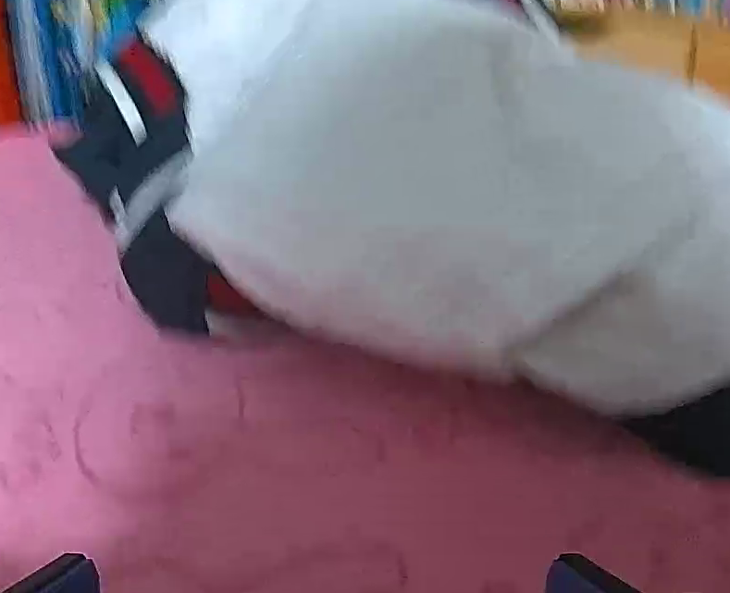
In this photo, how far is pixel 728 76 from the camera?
58.3cm

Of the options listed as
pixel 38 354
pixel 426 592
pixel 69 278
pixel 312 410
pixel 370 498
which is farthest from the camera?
pixel 69 278

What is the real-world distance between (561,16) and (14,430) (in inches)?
20.74

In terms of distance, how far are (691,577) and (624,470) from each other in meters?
0.050

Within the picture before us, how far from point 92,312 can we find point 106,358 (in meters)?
0.055

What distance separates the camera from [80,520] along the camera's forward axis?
8.18 inches

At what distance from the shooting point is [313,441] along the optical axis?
24.0cm

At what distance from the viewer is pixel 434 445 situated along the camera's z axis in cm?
23.6

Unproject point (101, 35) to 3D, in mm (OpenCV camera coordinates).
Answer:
(-210, -220, 510)

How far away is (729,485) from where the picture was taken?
212 mm

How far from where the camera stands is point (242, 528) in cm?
20.4

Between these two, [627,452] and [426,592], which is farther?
[627,452]

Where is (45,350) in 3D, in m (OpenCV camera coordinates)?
(-0.155, 0.023, 0.312)

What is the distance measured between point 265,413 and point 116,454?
58 millimetres

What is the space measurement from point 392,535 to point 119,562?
85mm

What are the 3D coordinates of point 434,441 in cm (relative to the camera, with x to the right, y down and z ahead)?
(2.4, 5.0, 23.7)

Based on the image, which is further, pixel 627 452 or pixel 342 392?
pixel 342 392

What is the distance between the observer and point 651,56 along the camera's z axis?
58.6cm

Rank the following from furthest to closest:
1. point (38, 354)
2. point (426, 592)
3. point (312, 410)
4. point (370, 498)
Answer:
1. point (38, 354)
2. point (312, 410)
3. point (370, 498)
4. point (426, 592)

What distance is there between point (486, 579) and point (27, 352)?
0.245m

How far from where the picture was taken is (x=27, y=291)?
0.373 meters

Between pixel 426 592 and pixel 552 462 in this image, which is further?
pixel 552 462

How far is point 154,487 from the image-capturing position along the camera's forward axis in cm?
22.2
